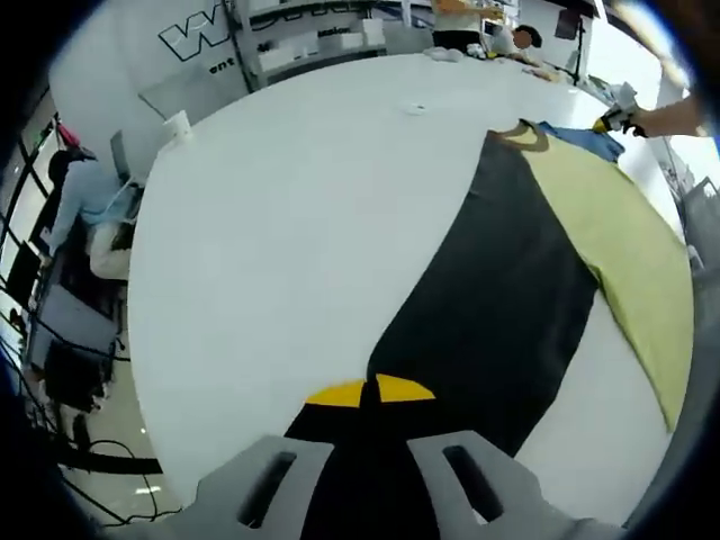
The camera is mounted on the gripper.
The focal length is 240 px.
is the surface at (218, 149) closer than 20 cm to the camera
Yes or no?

No

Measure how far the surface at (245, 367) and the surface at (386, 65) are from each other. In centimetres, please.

83.4

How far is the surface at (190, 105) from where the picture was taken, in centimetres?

55.5

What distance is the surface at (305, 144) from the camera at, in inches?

10.7

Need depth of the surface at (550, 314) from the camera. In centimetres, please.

12.3

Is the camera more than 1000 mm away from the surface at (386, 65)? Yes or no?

No

